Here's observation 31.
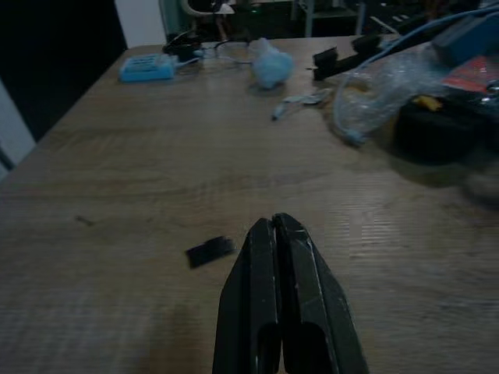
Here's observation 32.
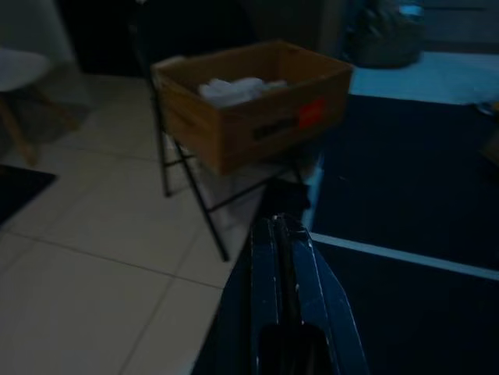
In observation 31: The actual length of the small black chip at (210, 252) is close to 3.6 cm.
